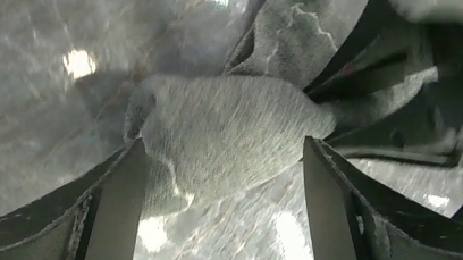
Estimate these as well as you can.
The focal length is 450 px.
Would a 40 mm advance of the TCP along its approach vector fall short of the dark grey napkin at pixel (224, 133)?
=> No
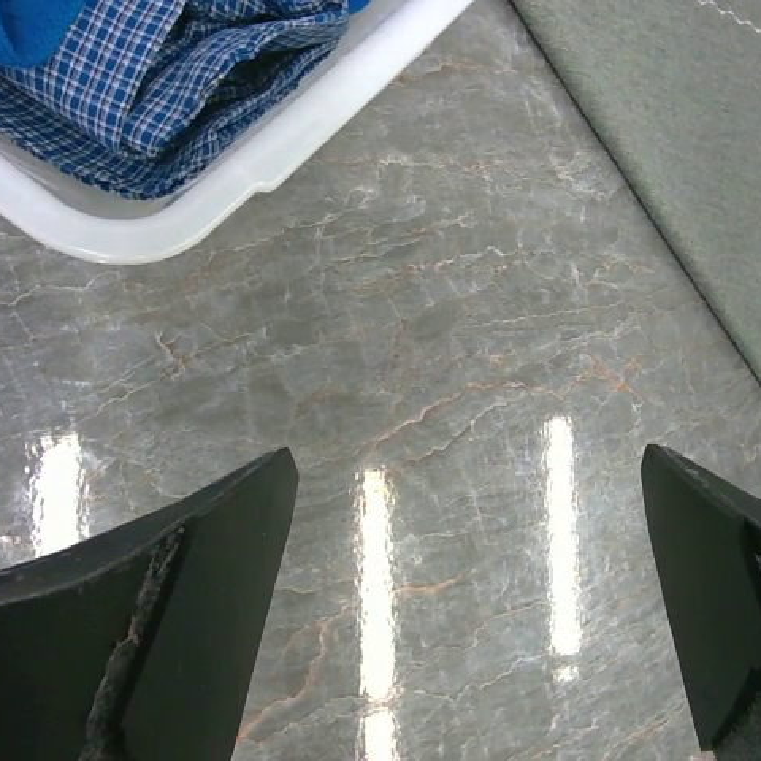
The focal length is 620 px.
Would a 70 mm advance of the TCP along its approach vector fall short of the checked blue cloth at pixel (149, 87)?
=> Yes
